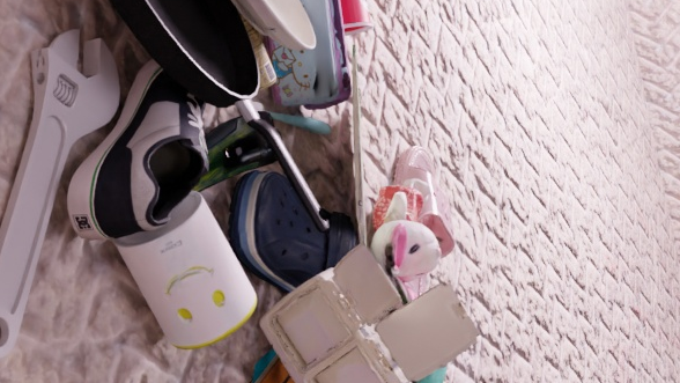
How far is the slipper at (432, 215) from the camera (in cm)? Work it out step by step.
Opposite edges: (418, 145), (426, 290)
Real span across the line of sight ≈ 18.4 cm
Span in the image = √((426 - 418)² + (290 - 145)²) = 145 px
Focal length ≈ 1060 px
Depth = focal length × real span / span in the image = 1060 × 18.4 / 145 = 134.5 cm
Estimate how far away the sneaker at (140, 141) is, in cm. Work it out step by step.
Opposite edges: (181, 86), (83, 238)
Real span across the line of sight ≈ 14.9 cm
Span in the image = √((181 - 83)² + (238 - 86)²) = 181 px
Depth = focal length × real span / span in the image = 1060 × 14.9 / 181 = 87.3 cm
